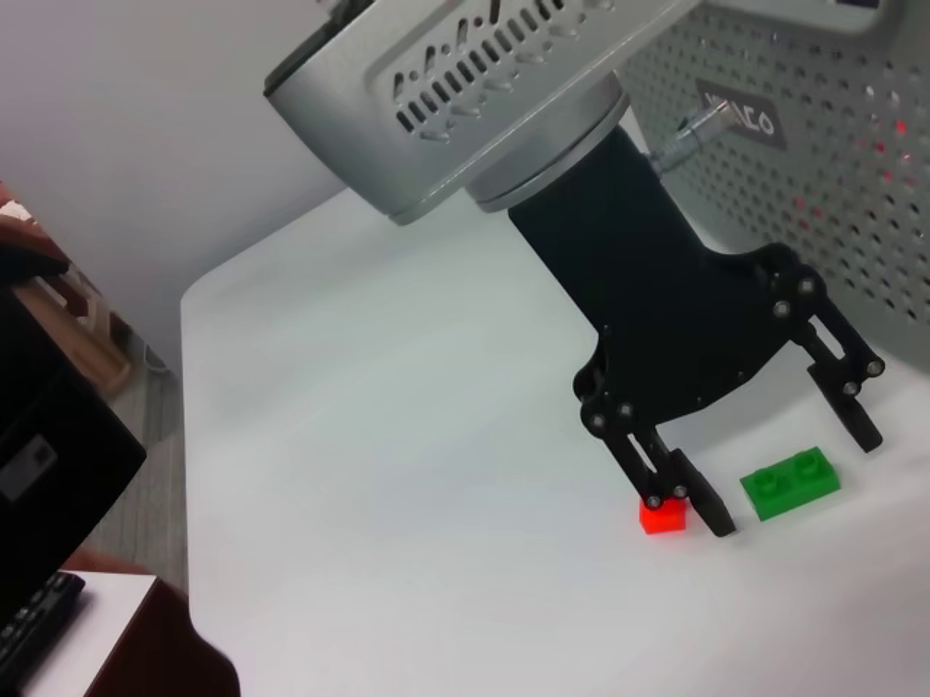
Query: How wide does the hand have to open to take the green block @ (791, 484)? (in inches)
Result: 0.7 inches
Query: Longest side of the green block @ (791, 484) — how long?
[A] 3.9 inches
[B] 6.8 inches
[C] 1.2 inches
[D] 2.2 inches
Result: C
Query: I'd like the distance from the camera to the red block @ (664, 516).
[A] 6.9 inches
[B] 13.4 inches
Result: B
Query: what is distance between the green block @ (791, 484) and the red block @ (664, 516)
[A] 1.9 inches
[B] 3.0 inches
Result: A
